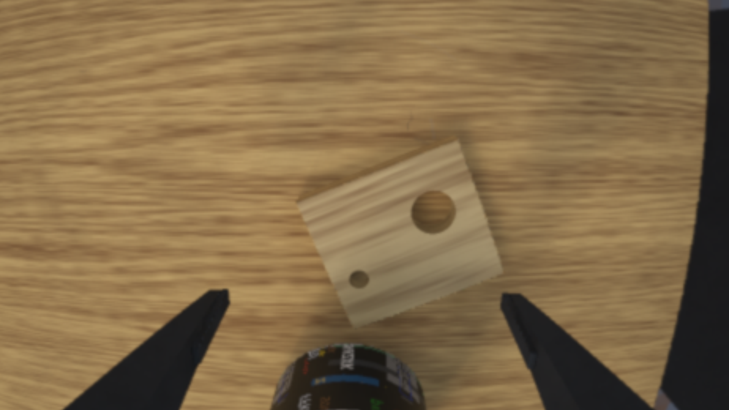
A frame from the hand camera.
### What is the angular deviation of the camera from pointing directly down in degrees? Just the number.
15

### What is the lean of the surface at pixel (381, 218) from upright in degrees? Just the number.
90

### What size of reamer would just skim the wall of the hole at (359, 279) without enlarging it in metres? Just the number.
0.008

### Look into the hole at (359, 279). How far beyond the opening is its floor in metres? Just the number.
0.008

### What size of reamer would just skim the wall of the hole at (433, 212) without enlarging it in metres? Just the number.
0.018

